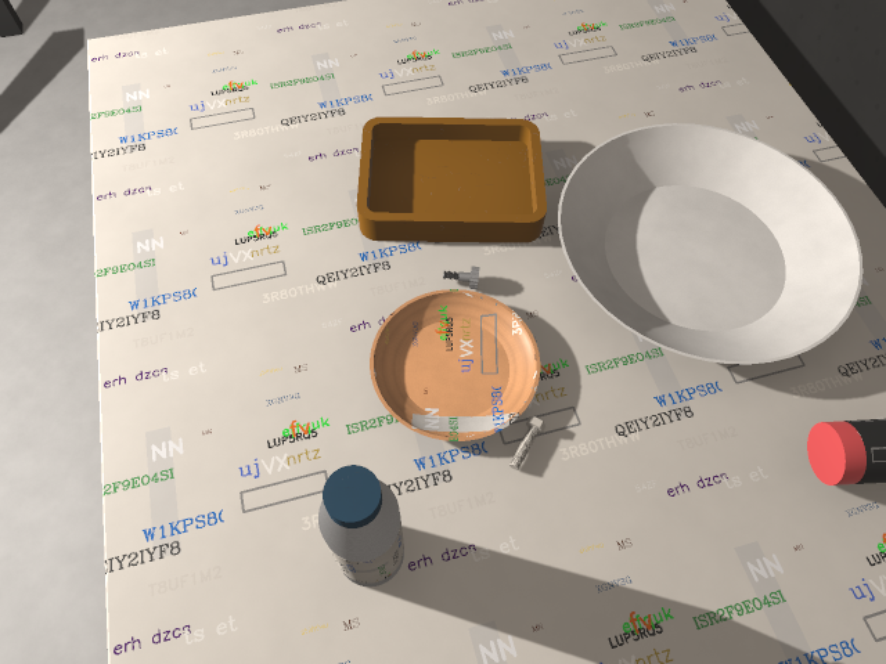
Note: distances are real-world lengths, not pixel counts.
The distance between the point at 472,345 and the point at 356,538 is 8.8 inches.
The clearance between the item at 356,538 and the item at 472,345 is 2.5 inches.
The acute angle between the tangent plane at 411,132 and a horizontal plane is 89°.
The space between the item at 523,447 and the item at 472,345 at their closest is 0.3 inches.
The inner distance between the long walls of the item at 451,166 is 4.2 inches.
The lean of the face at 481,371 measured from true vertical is 90°.
